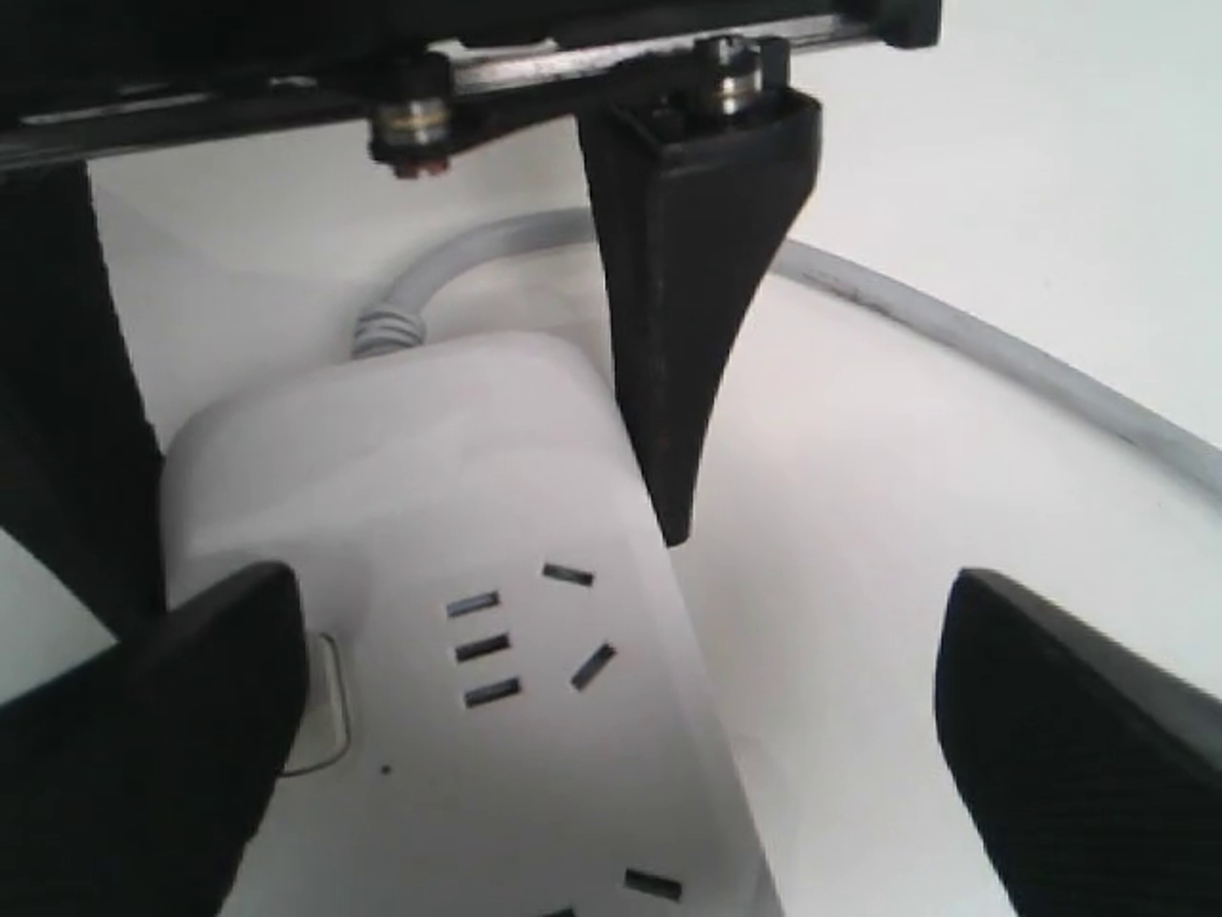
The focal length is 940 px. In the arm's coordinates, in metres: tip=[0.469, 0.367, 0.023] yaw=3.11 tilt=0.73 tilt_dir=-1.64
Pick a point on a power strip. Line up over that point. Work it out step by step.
Power strip: pixel (537, 768)
Where the gripper would land: (615, 692)
Gap right in the picture: about -0.011 m
Gap up in the picture: about -0.009 m
Picture right, in the arm's axes = (cos(yaw), sin(yaw)) = (cos(3.11), sin(3.11)) = (-1.000, 0.032)
Picture up, in the arm's axes = (-sin(yaw), cos(yaw)) = (-0.032, -1.000)
Move = gap right * picture right + gap up * picture up = -0.011 * (-1.000, 0.032) + (-0.009) * (-0.032, -1.000) = (0.011, 0.009) m
Target = tip + move = (0.469, 0.367) + (0.011, 0.009) = (0.480, 0.376) m
Distance to move = sqrt(0.011^2 + 0.009^2) = 0.014 m
Already lined up (within 0.02 m)? 0.014 < 0.02, so yes
